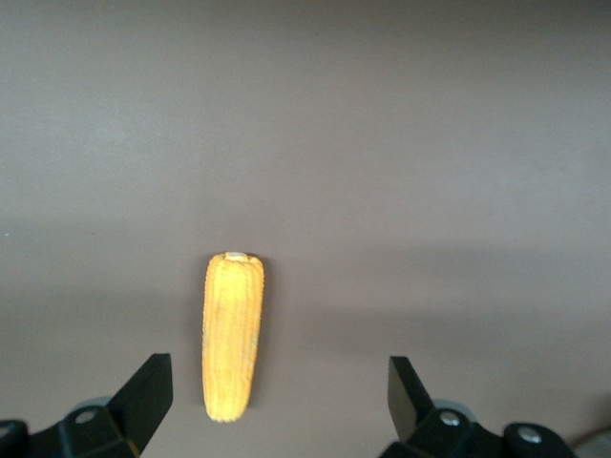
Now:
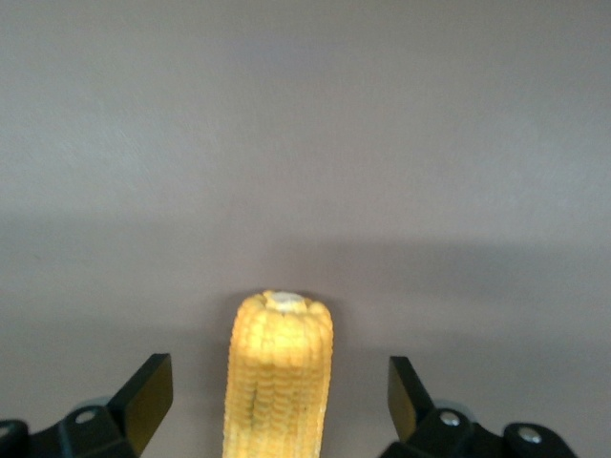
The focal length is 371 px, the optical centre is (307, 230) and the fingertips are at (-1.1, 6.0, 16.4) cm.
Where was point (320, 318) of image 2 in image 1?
[254, 265]
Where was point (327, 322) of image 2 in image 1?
[259, 268]
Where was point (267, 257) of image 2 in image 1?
[228, 232]
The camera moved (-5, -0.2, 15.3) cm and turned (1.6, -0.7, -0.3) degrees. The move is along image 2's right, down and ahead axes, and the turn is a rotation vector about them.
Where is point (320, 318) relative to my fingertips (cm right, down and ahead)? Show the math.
Match in image 1: (254, 265)
Lens distortion: small
Without the rotation = (254, 265) rotated by (-1.6, 0.7, 0.3) degrees = (258, 275)
Shift in x = 258 - 320 = -62 px
Pixels from centre = 258 - 307 = -49 px
Depth = (focal length · move right - pixels from centre · move ahead) / shift = (371 · (-5) - (-49) · 15.3) / (-62) = (-1855 - (-749.7)) / (-62) = -1105.3 / (-62) = 17.8 cm
Right of the camera = (x - centre x) · depth / focal length = (320 - 307) · 17.8 / 371 = 0.6 cm
Down from the camera = (y - centre y) · depth / focal length = (318 - 230) · 17.8 / 371 = 4.2 cm
From the fingertips = (right, down, depth) - fingertips = (0.6, 4.2, 17.8) - (-1.1, 6.0, 16.4) = (1.7, -1.8, 1.4) cm
Between the fingers? no
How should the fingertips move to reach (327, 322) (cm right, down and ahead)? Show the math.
Match in image 1: (259, 268)
Lens distortion: small
Without the rotation = (259, 268) rotated by (-1.6, 0.7, 0.3) degrees = (263, 278)
Shift in x = 263 - 327 = -64 px
Pixels from centre = 263 - 307 = -44 px
Depth = (focal length · move right - pixels from centre · move ahead) / shift = (371 · (-5) - (-44) · 15.3) / (-64) = (-1855 - (-673.2)) / (-64) = -1181.8 / (-64) = 18.5 cm
Right of the camera = (x - centre x) · depth / focal length = (327 - 307) · 18.5 / 371 = 1.0 cm
Down from the camera = (y - centre y) · depth / focal length = (322 - 230) · 18.5 / 371 = 4.6 cm
From the fingertips = (right, down, depth) - fingertips = (1.0, 4.6, 18.5) - (-1.1, 6.0, 16.4) = (2.1, -1.4, 2.1) cm
Between the fingers? no
